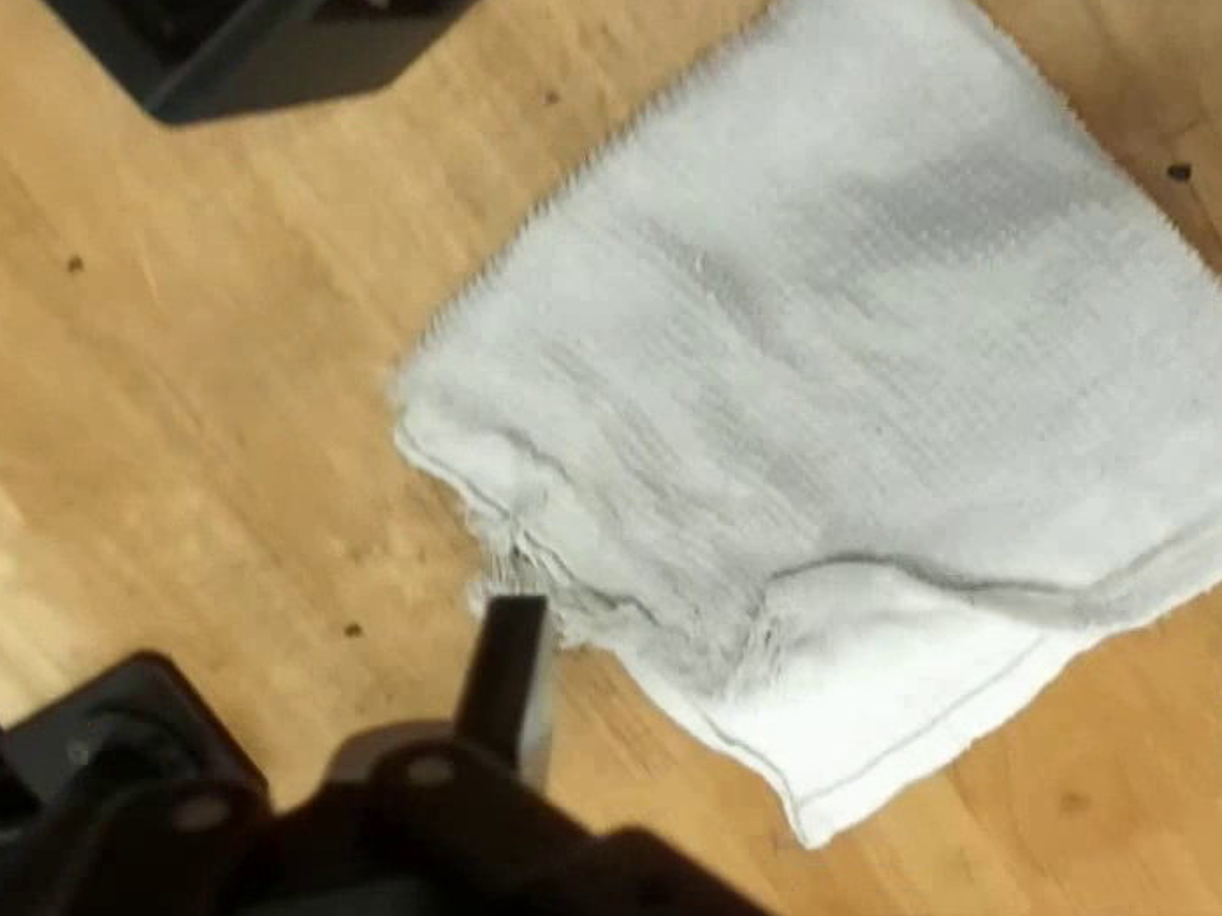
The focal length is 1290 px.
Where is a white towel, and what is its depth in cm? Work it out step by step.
Position in the image: (850, 399)
Opposite edges: (614, 649), (1131, 183)
Size in the image = √((1131 − 614)² + (649 − 183)²) = 696 px
Physical size ≈ 20.5 cm
Distance = focal length × physical size ÷ size in the image = 1290 × 20.5 ÷ 696 = 38.0 cm
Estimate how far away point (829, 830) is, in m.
0.434
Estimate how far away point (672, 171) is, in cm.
36.1
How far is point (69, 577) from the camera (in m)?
0.463
